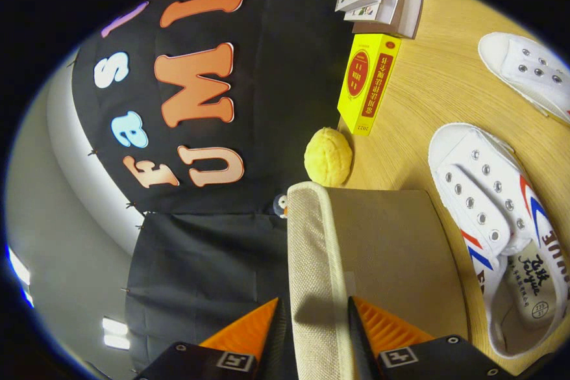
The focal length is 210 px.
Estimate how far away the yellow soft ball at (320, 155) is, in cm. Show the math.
Real size ~ 12.1 cm
Edge pixels: (304, 153), (350, 161)
Apparent size = sqrt((350 - 304)**2 + (161 - 153)**2) = 47 px
Depth = focal length * real size / apparent size = 210 * 12.1 / 47 = 54.1 cm
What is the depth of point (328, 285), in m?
0.143
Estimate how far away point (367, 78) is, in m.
0.325
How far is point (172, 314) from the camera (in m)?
0.839
